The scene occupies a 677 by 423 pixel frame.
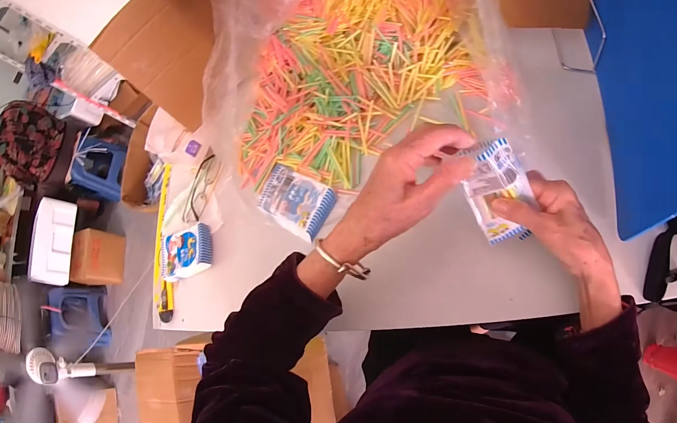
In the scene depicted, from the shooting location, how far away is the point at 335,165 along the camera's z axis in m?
0.460

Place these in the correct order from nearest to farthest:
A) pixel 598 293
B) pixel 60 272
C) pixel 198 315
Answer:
pixel 598 293
pixel 198 315
pixel 60 272

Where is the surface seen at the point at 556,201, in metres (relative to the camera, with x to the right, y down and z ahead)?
(0.191, -0.014, 0.266)

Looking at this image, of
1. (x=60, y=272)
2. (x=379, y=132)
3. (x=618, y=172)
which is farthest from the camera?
(x=60, y=272)

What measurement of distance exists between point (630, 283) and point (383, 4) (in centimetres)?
50.0

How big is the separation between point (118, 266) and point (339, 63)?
1818 millimetres

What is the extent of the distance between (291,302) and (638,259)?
14.96 inches

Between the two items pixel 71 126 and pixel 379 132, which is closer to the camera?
pixel 379 132

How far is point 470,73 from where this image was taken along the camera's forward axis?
0.425 metres

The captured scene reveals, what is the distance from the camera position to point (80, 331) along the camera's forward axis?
1.435 meters

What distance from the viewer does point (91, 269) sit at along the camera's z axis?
4.992ft

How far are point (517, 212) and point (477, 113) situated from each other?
17.4 cm

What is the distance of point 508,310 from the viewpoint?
1.282 feet

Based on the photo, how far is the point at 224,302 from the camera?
1.633ft

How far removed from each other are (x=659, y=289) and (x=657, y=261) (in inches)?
1.35

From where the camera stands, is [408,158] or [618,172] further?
[618,172]

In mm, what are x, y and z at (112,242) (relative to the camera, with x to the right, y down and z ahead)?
(-1274, 126, 1671)

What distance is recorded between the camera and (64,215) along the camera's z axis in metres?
1.449

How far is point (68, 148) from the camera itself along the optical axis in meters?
1.571

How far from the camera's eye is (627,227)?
283 mm

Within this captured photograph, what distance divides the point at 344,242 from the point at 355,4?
1.361ft

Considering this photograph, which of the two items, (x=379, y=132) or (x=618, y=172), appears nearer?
(x=618, y=172)

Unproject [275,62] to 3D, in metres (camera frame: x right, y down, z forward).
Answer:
(-0.100, -0.232, 0.503)
